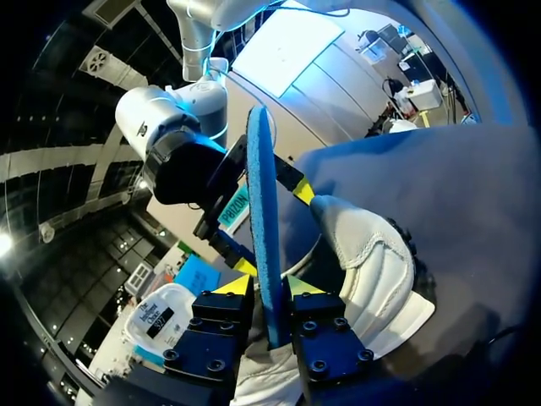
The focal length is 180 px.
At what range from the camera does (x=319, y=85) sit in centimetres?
176.4

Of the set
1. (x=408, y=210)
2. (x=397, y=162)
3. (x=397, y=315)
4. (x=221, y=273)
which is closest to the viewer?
(x=397, y=315)

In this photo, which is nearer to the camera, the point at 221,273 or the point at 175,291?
the point at 175,291

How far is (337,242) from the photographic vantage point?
81 mm

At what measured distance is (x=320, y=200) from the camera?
9.9 cm

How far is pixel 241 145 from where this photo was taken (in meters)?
0.170

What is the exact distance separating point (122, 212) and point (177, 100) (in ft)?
26.385

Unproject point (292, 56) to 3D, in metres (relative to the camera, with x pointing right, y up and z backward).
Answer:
(0.219, 1.448, -1.252)

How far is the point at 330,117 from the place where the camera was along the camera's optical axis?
1903 mm

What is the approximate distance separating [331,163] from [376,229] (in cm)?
43.4

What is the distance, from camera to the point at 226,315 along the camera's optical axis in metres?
0.069

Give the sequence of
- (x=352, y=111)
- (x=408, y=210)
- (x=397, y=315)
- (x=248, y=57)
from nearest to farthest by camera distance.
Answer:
(x=397, y=315) < (x=408, y=210) < (x=248, y=57) < (x=352, y=111)

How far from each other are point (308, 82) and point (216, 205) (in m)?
2.229

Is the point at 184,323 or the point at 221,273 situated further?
the point at 221,273

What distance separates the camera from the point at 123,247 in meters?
5.171

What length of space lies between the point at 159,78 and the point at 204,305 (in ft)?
19.546

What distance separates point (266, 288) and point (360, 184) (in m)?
0.281

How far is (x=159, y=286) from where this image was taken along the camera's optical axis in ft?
8.106

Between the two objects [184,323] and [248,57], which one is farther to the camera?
[248,57]

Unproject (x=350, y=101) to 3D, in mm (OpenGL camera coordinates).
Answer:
(1051, 1362, -1852)

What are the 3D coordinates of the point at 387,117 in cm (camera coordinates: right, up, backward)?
(159.1, 119.8, -179.5)

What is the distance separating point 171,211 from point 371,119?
316.0 cm

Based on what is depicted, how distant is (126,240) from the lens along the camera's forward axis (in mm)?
5372
